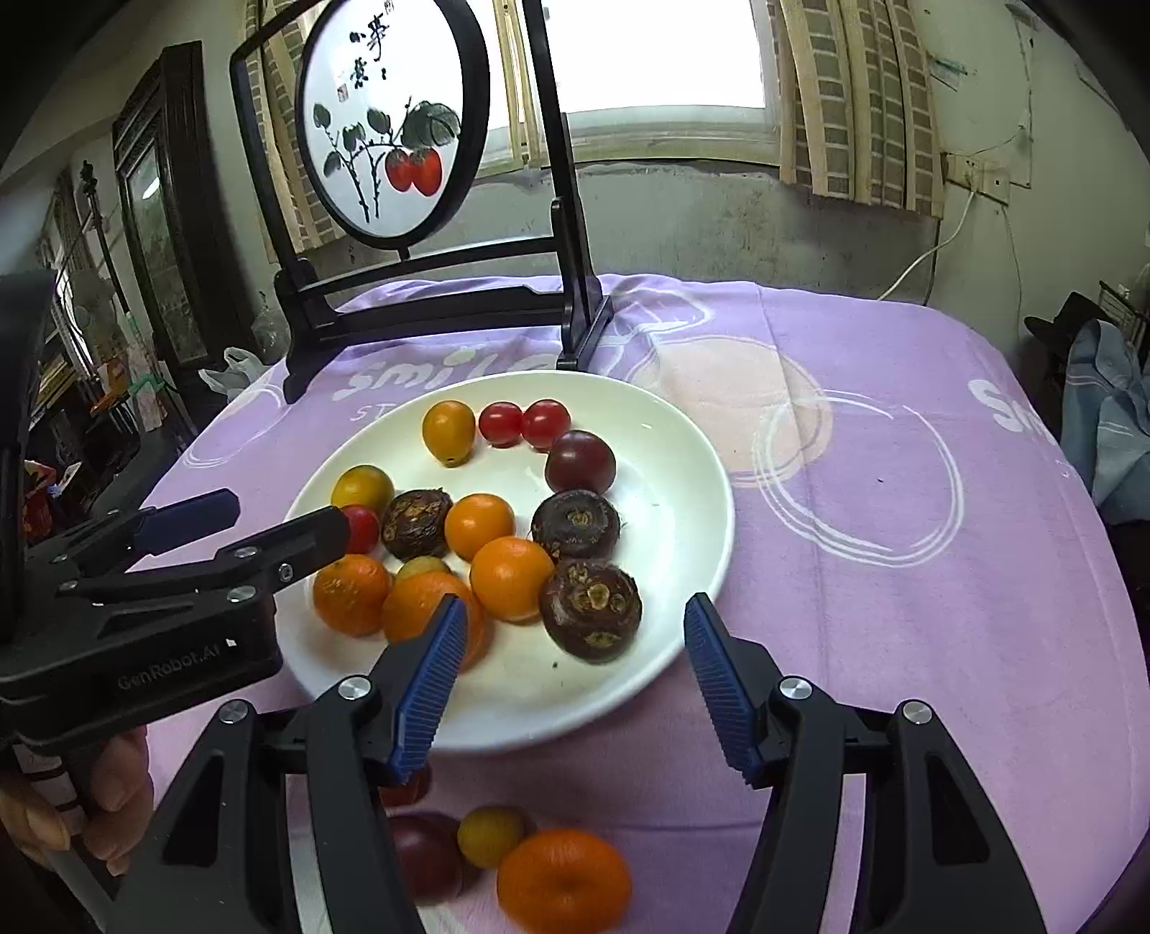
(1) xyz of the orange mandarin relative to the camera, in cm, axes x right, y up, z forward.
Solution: (-2.7, -3.8, 18.3)
